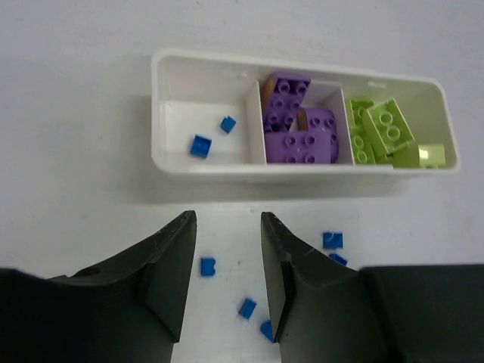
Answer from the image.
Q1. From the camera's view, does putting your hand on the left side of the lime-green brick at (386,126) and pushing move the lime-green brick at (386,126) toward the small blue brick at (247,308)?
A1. No.

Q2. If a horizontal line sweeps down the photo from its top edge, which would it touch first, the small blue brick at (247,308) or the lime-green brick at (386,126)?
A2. The lime-green brick.

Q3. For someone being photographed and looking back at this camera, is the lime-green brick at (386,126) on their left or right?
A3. Left.

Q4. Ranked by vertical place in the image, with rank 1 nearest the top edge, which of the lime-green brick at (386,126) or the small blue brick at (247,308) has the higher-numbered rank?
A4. The small blue brick.

